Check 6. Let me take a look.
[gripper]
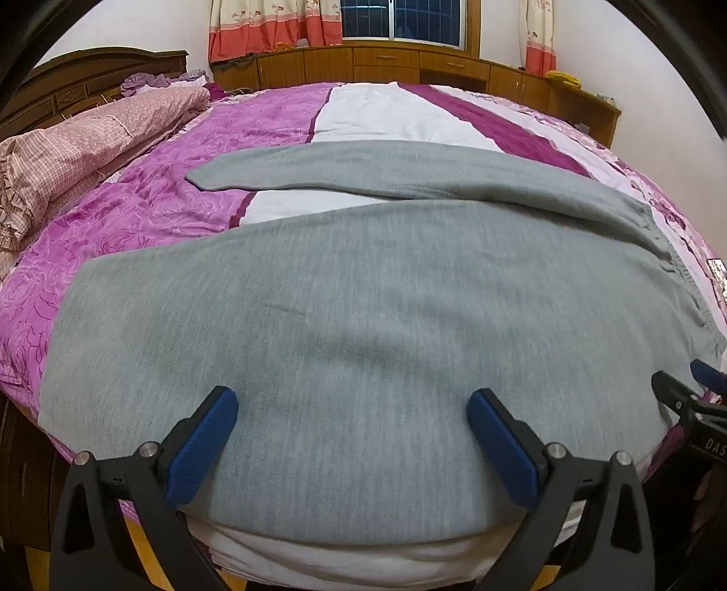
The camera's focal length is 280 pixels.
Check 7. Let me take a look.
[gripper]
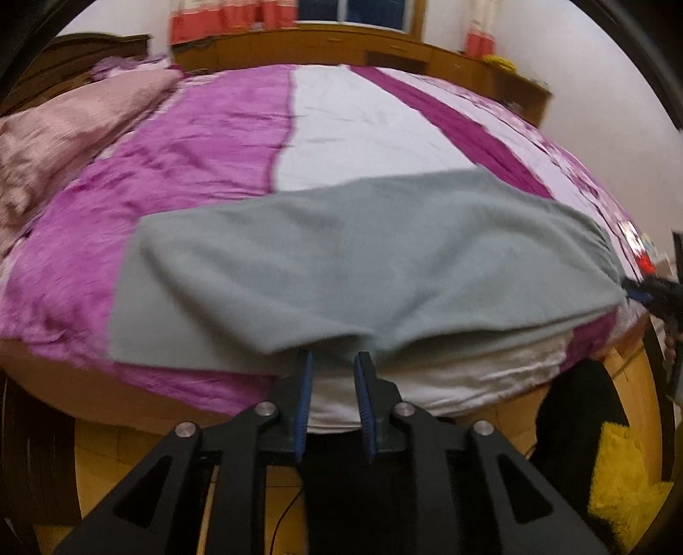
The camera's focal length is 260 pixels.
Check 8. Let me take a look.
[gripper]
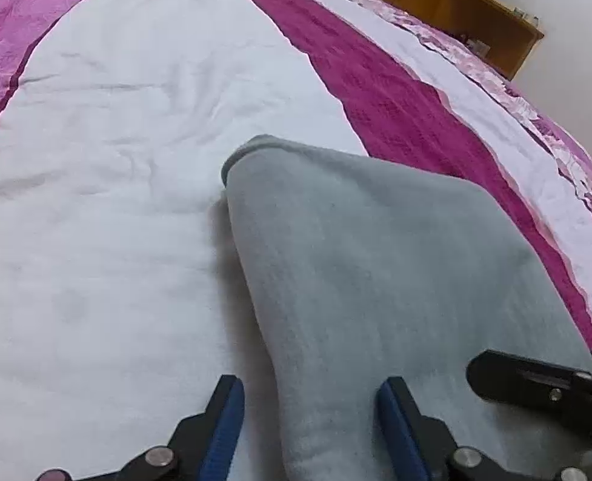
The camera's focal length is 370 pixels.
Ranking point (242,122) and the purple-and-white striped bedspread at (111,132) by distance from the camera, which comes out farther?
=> point (242,122)
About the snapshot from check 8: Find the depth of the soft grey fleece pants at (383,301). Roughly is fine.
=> 123 mm
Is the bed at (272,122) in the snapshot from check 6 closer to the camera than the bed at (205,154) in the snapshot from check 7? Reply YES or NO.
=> NO
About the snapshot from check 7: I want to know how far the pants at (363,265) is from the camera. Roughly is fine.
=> 180 mm
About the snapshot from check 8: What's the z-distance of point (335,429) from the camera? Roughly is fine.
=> 90 mm
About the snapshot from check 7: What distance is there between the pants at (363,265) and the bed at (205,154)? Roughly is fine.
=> 260 mm
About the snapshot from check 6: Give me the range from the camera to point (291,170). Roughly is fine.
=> 253 mm
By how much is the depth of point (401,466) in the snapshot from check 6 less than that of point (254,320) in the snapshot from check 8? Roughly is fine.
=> 60 mm
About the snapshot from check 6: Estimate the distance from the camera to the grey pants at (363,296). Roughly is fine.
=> 131 mm
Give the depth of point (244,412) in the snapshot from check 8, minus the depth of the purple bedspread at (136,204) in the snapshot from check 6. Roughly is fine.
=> -116 mm
